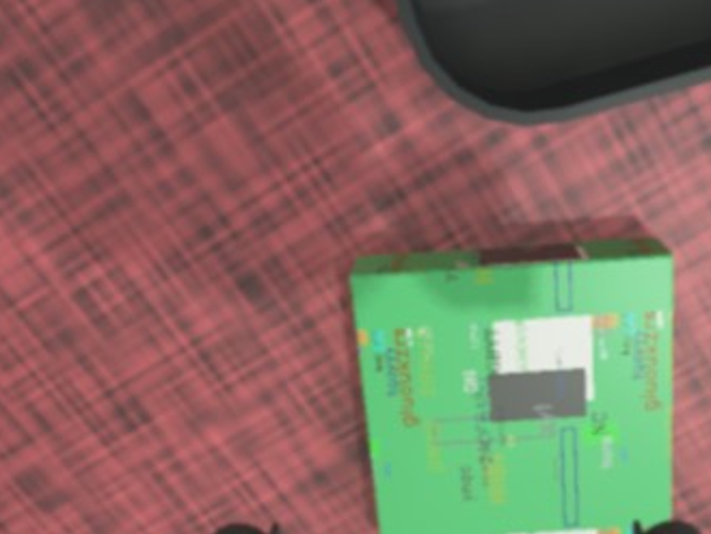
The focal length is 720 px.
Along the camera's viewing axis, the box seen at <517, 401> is 22 cm out.
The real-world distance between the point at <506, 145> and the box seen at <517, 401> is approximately 8 cm.
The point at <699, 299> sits 22 cm from the camera.
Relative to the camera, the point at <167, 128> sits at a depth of 22 cm.
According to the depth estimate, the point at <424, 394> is 22 cm from the camera.
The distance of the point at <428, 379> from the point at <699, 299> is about 9 cm.
